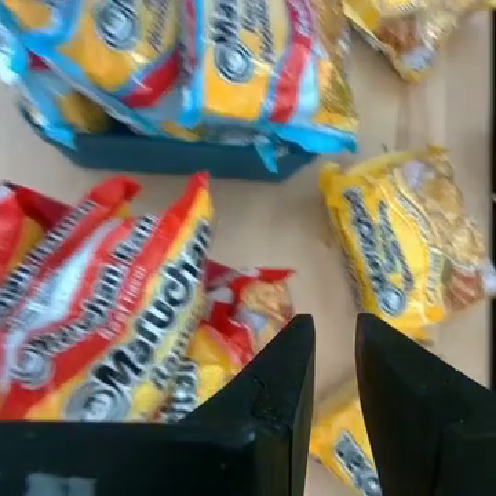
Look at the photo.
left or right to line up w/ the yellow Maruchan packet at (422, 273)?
My answer: right.
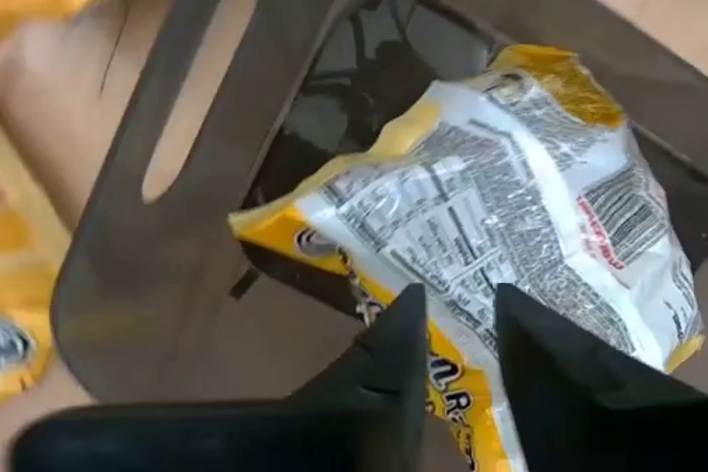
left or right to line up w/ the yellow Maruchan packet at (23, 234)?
My answer: left.
